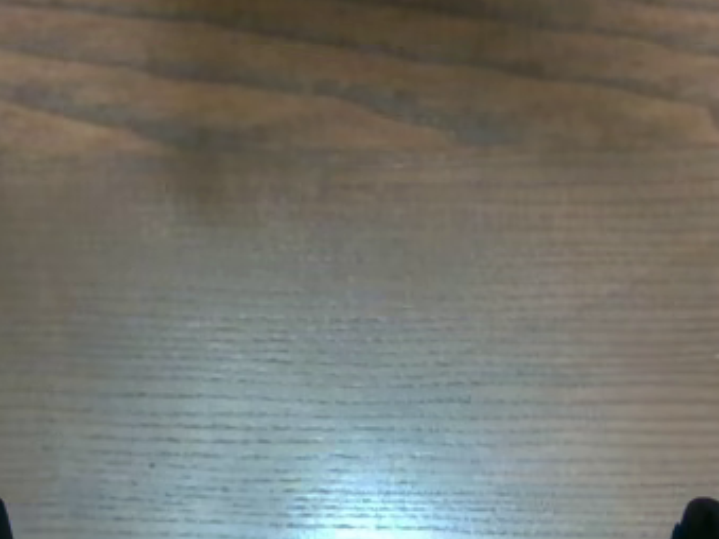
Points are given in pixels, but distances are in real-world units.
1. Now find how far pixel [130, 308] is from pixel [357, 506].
10 centimeters.
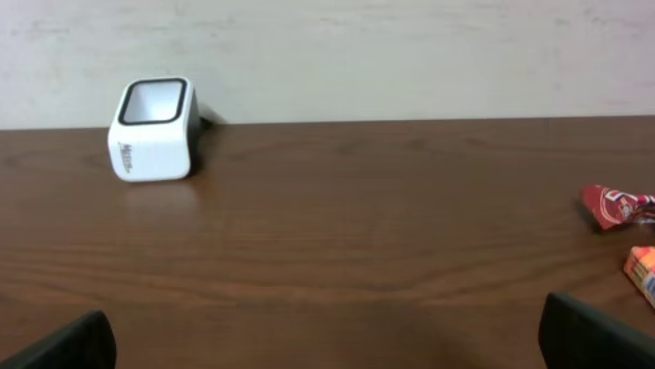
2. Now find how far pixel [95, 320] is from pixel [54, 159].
55 centimeters.
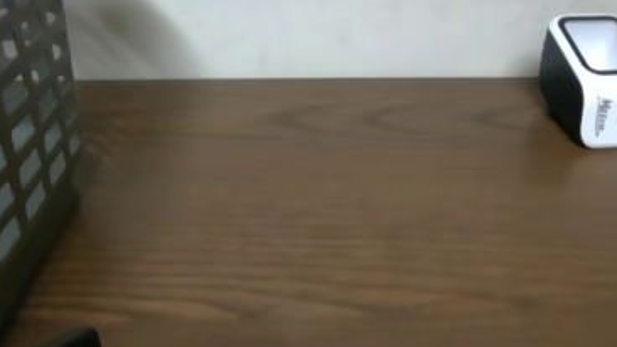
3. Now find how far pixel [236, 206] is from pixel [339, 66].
25 centimeters.
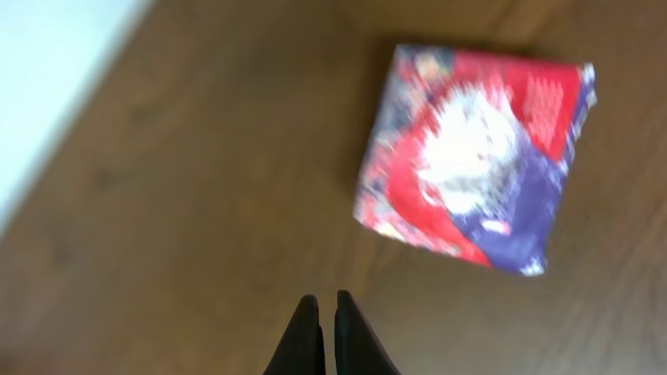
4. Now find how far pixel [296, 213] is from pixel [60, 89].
28 centimeters.
